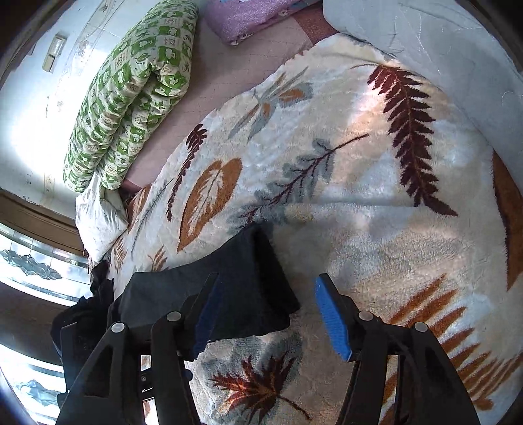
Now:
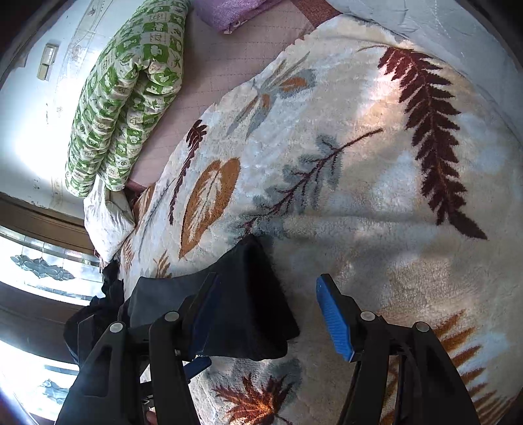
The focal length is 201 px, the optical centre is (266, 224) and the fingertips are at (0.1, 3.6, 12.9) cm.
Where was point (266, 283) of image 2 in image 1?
[268, 263]
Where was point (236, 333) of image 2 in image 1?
[240, 316]
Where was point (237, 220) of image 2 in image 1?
[240, 211]
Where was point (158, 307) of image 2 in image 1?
[154, 300]
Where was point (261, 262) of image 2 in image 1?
[263, 246]
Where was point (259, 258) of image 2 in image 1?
[261, 242]
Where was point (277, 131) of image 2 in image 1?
[277, 135]
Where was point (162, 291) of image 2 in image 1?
[159, 284]
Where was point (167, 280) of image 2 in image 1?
[165, 272]
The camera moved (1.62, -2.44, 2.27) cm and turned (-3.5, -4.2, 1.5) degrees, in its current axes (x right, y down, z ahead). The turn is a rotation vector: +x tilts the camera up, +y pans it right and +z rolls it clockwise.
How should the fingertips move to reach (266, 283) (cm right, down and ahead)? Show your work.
In image 1: (268, 263)
Lens distortion: small
Corrected for the turn = (268, 263) rotated by (3.5, 4.2, -1.5) degrees = (284, 250)
Disparity in y = 250 - 283 = -33 px
Pixels from centre = 250 - 224 = 26 px
Depth = (focal length × move down - pixels from centre × move ahead) / disparity = (201 × (-2.44) - 26 × 2.27) / (-33) = (-490.44 - 59.02) / (-33) = -549.46 / (-33) = 16.7 cm
Right of the camera ≈ 0.0 cm
Down from the camera ≈ 5.1 cm
Offset = (right, down, depth) - fingertips = (0.0, 5.1, 16.7) - (0.1, 3.6, 12.9) = (-0.1, 1.5, 3.8) cm
Between the fingers? no
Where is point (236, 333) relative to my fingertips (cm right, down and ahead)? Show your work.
In image 1: (240, 316)
Lens distortion: too large to triangulate
Depth ≈ 14.4 cm
Right of the camera ≈ -2.4 cm
Down from the camera ≈ 8.9 cm
Offset = (right, down, depth) - fingertips = (-2.4, 8.9, 14.4) - (0.1, 3.6, 12.9) = (-2.5, 5.3, 1.5) cm
Between the fingers? no
